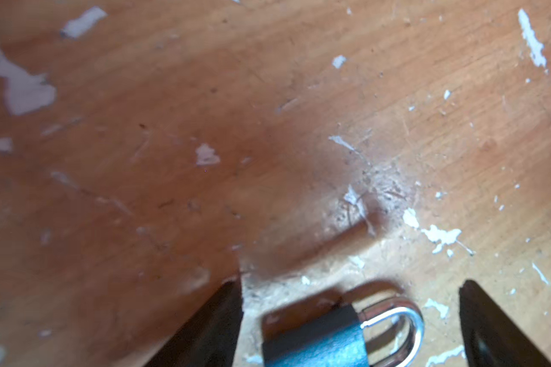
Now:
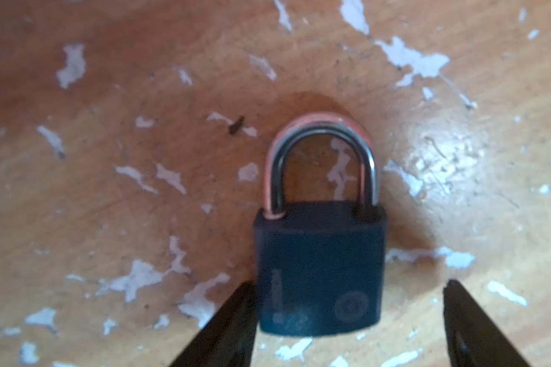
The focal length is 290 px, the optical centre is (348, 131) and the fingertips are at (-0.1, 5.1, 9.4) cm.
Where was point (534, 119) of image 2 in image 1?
[505, 252]
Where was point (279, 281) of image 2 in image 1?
out of view
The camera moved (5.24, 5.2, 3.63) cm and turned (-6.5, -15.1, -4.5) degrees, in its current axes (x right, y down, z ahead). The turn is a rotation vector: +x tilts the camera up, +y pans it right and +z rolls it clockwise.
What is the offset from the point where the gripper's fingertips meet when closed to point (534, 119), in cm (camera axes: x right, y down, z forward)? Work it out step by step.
Match in image 1: (505, 252)
Lens distortion: small, but non-square pixels can throw off triangulation
Depth by eye ≈ 8.9 cm
Right of the camera = (x − centre x) × depth ÷ focal length = (534 − 348) × 8.9 ÷ 290 = 5.7 cm
Down from the camera = (y − centre y) × depth ÷ focal length = (119 − 131) × 8.9 ÷ 290 = -0.4 cm
Offset = (right, down, depth) − fingertips = (5.7, -0.4, 8.9) − (-0.1, 5.1, 9.4) = (5.8, -5.5, -0.5) cm
Between the fingers? no
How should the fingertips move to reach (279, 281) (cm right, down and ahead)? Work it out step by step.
Match in image 1: out of view, so can't triangulate
Depth by eye ≈ 8.0 cm
Right of the camera ≈ -1.9 cm
Down from the camera ≈ 3.9 cm
Offset = (right, down, depth) − fingertips = (-1.9, 3.9, 8.0) − (-0.1, 5.1, 9.4) = (-1.8, -1.2, -1.4) cm
Between the fingers? maybe
